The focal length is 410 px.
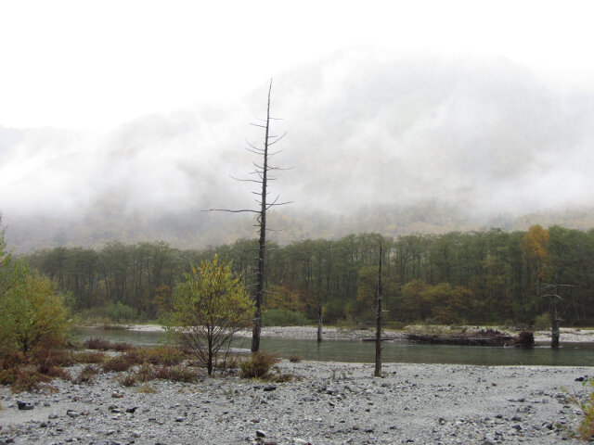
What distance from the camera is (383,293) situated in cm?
7919

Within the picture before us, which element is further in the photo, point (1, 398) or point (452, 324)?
point (452, 324)

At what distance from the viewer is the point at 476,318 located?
240ft

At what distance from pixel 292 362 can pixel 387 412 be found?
1575cm

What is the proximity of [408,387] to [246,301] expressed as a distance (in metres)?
7.07

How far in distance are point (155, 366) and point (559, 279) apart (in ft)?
253

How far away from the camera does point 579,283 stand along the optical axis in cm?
7138

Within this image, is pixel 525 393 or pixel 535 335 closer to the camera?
pixel 525 393

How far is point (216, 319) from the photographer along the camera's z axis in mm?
15719

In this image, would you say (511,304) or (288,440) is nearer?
(288,440)

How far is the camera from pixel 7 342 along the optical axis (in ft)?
47.9

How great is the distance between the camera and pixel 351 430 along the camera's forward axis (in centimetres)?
933

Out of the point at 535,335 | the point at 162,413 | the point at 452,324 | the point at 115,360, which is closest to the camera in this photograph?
the point at 162,413

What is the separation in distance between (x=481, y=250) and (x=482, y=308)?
12.0m

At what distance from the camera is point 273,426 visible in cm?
940

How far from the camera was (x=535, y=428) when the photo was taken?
936 centimetres

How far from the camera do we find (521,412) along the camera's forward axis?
11.2m

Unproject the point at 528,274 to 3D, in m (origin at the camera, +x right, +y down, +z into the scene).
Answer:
(42.65, 9.66, 75.62)

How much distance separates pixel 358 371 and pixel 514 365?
520 inches

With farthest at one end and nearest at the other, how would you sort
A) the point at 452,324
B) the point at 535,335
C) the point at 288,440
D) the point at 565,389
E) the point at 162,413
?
the point at 452,324
the point at 535,335
the point at 565,389
the point at 162,413
the point at 288,440

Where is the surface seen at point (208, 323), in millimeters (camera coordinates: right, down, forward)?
(-3387, 3848, 15688)

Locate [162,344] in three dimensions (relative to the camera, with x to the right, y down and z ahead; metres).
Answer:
(-5.75, 5.23, 17.61)

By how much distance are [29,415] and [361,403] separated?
28.7 ft
